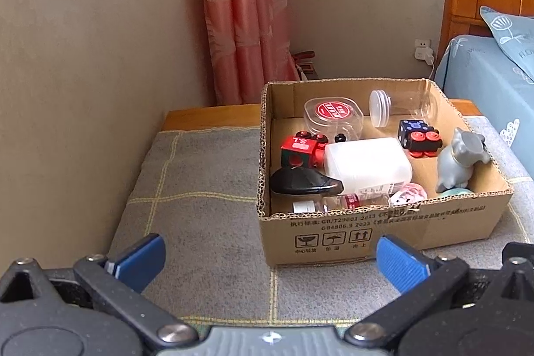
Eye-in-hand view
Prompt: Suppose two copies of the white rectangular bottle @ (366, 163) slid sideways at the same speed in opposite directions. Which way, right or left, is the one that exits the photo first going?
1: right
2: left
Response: 1

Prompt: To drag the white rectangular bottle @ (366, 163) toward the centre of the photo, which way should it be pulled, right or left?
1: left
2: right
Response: 1

